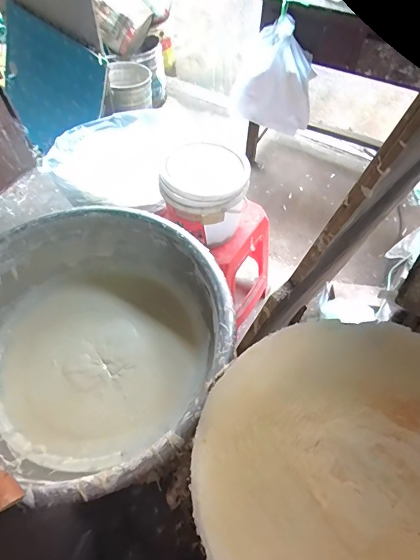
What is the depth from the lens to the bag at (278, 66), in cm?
156.6
